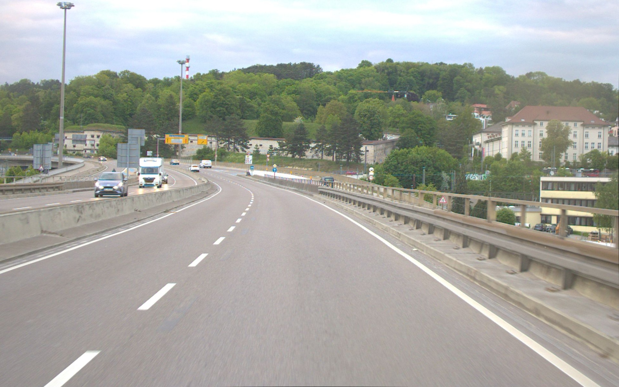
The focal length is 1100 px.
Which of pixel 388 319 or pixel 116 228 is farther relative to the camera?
pixel 116 228

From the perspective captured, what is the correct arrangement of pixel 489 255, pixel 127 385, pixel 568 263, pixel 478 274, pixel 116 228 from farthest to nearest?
pixel 116 228, pixel 489 255, pixel 478 274, pixel 568 263, pixel 127 385

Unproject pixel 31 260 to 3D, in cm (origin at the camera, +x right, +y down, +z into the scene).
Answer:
(-486, 124, 1940)

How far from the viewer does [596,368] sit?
28.7ft

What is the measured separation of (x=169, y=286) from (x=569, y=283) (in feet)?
17.4

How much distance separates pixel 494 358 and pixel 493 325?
2007 mm

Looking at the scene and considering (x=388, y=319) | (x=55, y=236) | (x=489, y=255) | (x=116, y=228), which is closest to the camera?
(x=388, y=319)

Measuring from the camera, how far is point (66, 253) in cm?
2121

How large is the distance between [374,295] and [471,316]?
89.8 inches

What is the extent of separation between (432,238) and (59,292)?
11.0m

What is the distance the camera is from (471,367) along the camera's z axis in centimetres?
878

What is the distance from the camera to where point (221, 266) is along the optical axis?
59.3ft

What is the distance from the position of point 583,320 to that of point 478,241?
10.00 m

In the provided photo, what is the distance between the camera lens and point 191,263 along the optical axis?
18715 mm

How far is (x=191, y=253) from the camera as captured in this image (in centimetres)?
2128

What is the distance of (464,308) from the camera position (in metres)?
12.6

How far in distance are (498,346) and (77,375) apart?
12.4 ft

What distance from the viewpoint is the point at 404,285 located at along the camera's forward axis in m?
15.3

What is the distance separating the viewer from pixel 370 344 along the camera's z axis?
9.95 meters

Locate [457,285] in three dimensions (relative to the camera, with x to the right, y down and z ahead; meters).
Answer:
(2.07, 1.32, 15.30)

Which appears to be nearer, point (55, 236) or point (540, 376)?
point (540, 376)

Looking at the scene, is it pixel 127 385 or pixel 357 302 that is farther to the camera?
pixel 357 302

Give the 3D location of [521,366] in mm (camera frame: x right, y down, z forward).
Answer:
(1699, 1394, 8763)
